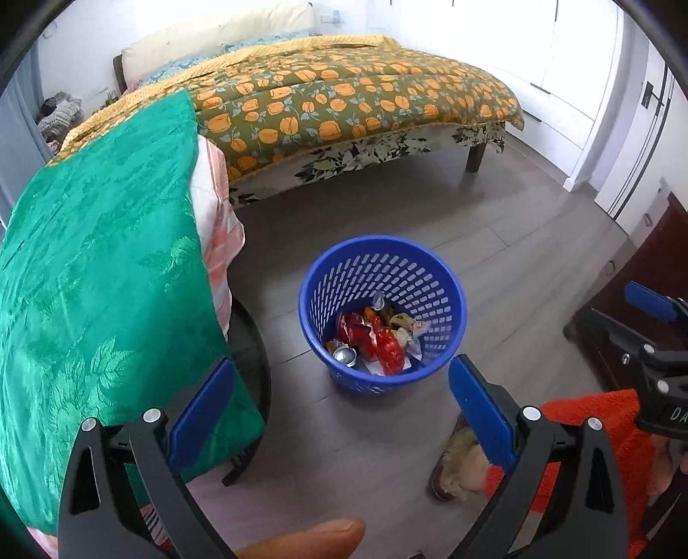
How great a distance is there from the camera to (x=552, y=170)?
3.662 ft

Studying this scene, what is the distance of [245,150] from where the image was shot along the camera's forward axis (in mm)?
459

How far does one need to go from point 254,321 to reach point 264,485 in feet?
1.316

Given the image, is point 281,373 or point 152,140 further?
point 281,373

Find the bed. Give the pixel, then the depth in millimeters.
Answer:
[344,99], 493 millimeters

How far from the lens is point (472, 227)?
83.4cm

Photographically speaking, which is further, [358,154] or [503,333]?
[358,154]

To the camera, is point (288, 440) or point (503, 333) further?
point (503, 333)

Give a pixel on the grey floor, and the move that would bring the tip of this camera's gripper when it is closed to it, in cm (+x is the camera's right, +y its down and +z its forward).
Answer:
(495, 224), offset (56.6, -27.3, 71.8)

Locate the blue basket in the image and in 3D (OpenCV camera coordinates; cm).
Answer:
(447, 293), at (17.4, 0.8, 41.8)

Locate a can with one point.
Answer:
(345, 356)

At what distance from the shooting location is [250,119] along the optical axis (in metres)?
0.443

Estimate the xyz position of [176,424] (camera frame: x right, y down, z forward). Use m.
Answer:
(-0.051, 0.042, 0.061)

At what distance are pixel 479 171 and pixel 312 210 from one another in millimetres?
834

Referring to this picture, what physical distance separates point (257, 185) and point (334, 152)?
222 mm

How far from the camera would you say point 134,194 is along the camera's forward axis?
0.195m

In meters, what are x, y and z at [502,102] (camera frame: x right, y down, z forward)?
(0.574, -0.670, 0.643)

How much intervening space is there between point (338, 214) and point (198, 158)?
650 mm

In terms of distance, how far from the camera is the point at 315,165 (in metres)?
0.656

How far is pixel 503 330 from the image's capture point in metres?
0.623

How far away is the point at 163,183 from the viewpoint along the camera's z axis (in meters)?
0.190

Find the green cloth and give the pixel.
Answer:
(99, 267)
